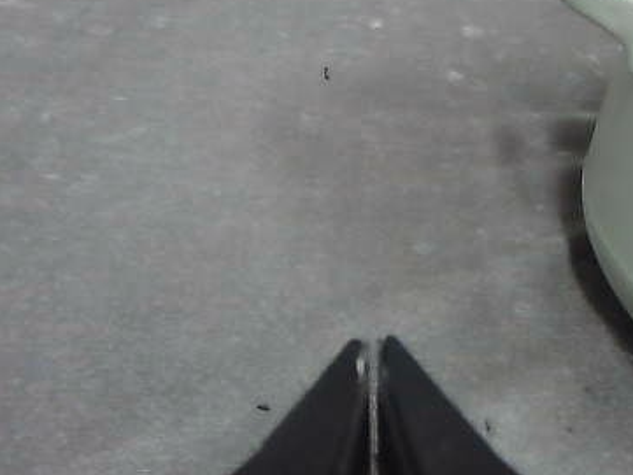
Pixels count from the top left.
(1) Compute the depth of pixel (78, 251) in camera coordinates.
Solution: 326 millimeters
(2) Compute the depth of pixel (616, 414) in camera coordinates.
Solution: 268 millimeters
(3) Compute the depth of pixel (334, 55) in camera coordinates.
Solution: 483 millimeters
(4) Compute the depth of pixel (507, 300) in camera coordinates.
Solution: 311 millimeters
